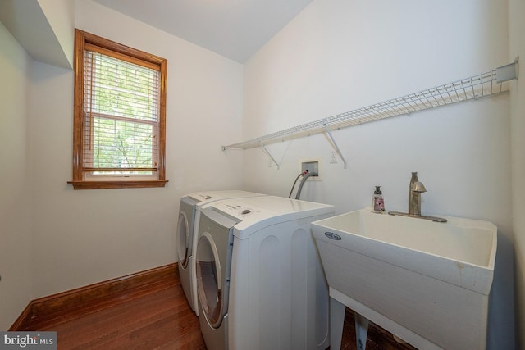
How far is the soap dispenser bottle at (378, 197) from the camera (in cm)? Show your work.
Edges: (378, 185), (378, 213)
True size: about 16.8 cm
Size in pixels = 213 - 185 = 28 px
Focal length: about 180 px
Distance from the camera = focal length * true size / size in pixels = 180 * 16.8 / 28 = 108.0 cm
